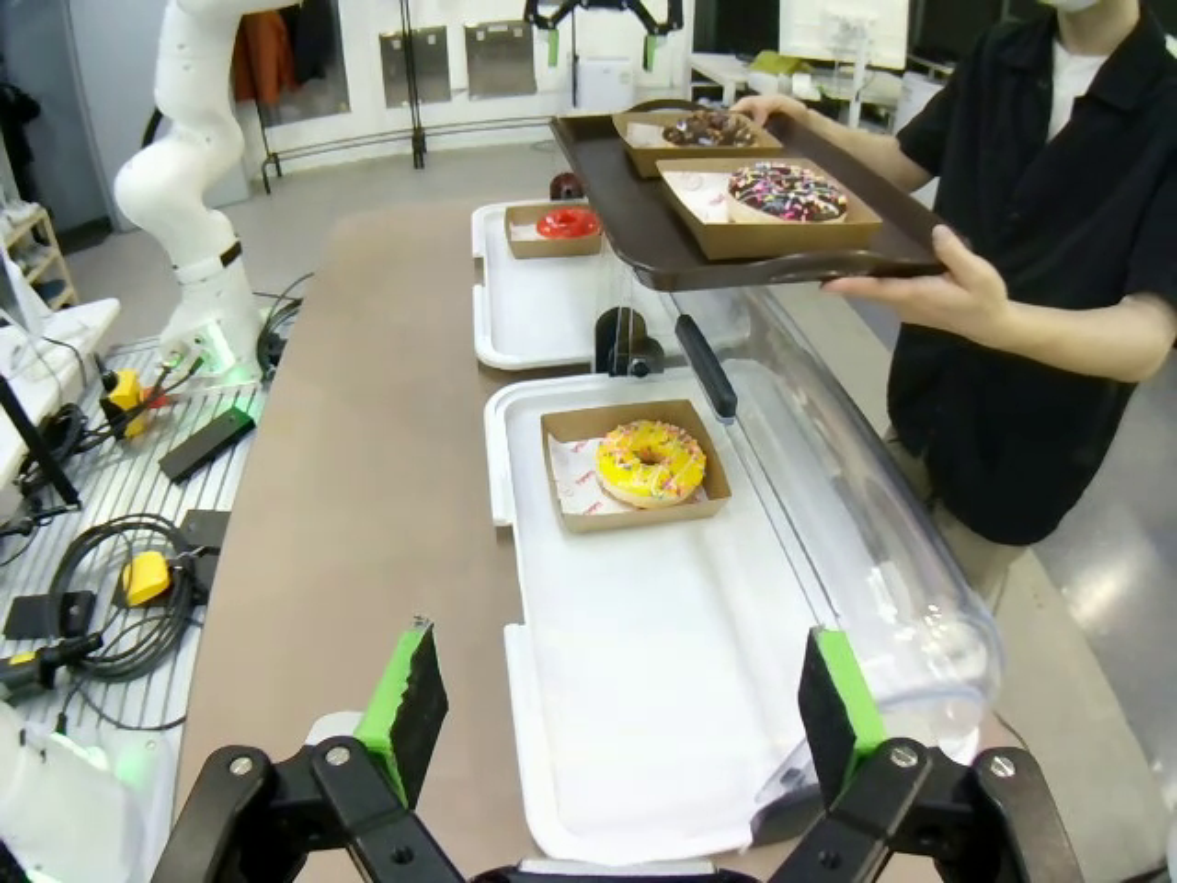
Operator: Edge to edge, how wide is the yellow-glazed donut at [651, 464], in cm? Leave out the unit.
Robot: 9.1
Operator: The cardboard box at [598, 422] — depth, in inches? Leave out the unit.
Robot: 24.3
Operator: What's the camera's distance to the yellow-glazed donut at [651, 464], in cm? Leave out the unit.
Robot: 56.7
